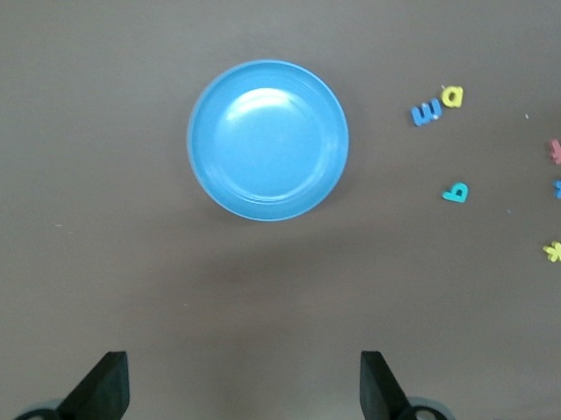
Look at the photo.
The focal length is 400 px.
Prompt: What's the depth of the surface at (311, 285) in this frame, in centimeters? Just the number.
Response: 56.1

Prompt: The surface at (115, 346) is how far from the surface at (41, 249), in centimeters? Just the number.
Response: 17.4

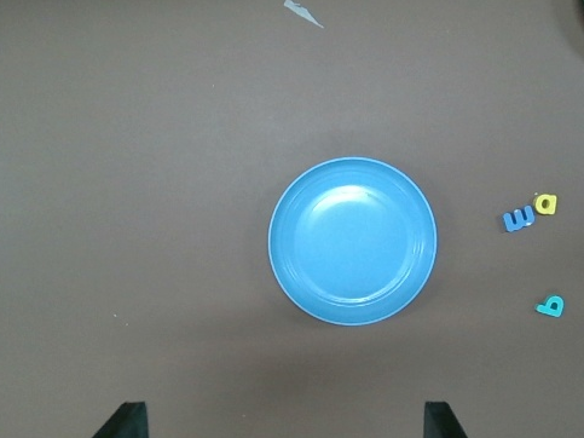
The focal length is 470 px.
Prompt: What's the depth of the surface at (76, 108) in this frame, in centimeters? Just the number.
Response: 57.5

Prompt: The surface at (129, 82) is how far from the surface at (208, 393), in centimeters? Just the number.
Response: 39.0

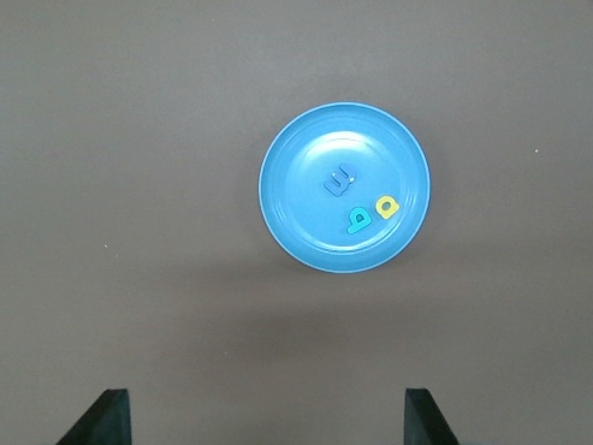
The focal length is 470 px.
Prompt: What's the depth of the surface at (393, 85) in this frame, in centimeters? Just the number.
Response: 54.5

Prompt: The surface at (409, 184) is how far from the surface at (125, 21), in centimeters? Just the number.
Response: 38.3

